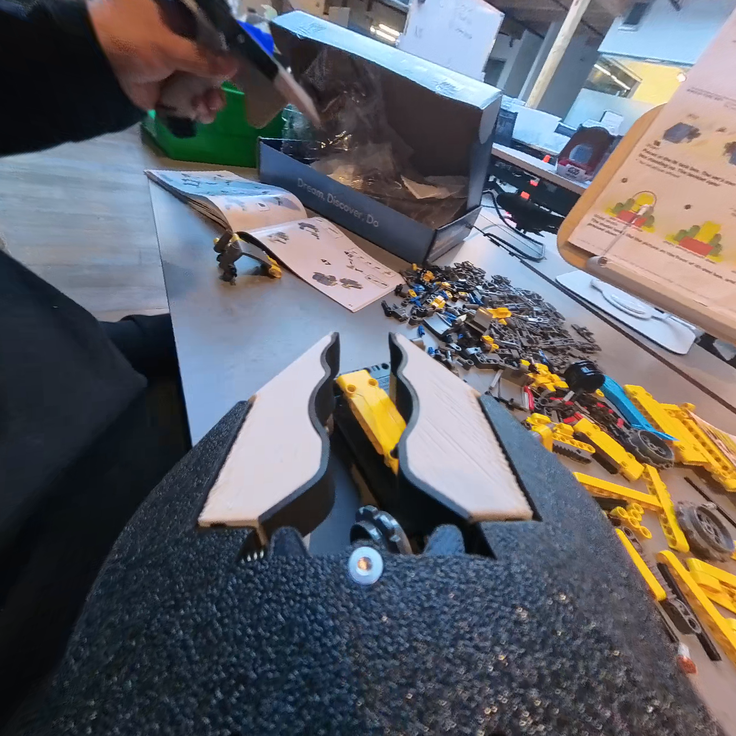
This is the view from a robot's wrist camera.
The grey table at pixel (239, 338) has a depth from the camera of 24.9 centimeters.
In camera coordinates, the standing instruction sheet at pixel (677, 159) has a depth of 41.9 centimeters.
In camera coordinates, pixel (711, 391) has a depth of 41.2 centimeters.
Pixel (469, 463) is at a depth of 7.5 centimeters.
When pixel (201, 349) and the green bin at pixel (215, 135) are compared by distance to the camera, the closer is pixel (201, 349).
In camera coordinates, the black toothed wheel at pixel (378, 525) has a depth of 13.9 centimeters.
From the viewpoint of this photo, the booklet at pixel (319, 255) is 37.5 centimeters away.
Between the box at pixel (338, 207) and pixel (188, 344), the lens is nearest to pixel (188, 344).
